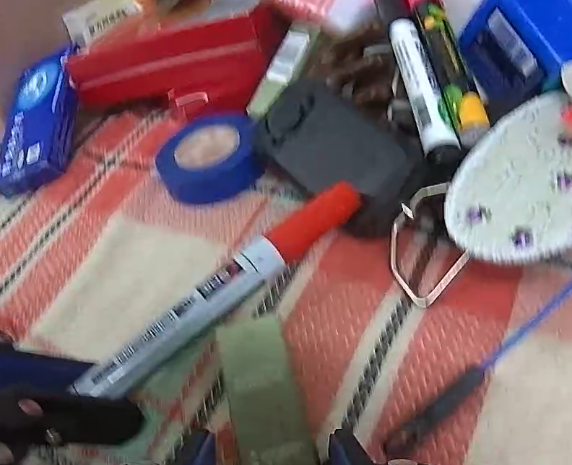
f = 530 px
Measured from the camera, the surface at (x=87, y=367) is 18.8 cm away.
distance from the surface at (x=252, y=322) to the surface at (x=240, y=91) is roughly 16.9 cm
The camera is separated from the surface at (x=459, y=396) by 16.5 cm.
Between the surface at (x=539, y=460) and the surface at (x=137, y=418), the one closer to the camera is the surface at (x=539, y=460).
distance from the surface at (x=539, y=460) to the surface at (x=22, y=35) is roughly 42.0 cm
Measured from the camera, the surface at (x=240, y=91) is 30.8 cm away.
